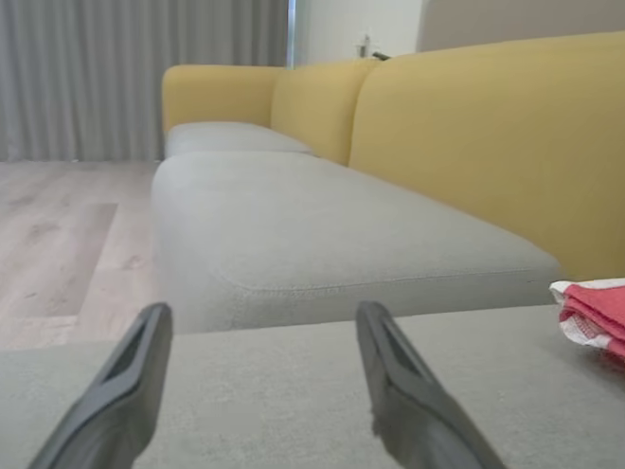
**In terms of distance from the camera, does the point at x=61, y=315 exceed the point at x=277, y=75?**
No

**Of the point at x=212, y=75 and the point at x=64, y=77, which is a longer way from the camera?**
point at x=64, y=77

**What's the distance to the point at x=77, y=165 from the camera position, in m?**
3.14

**What is the depth value of the point at x=538, y=163, in m?**
0.86

**Depth of the point at x=437, y=142 from the viewer, in m?**
1.17

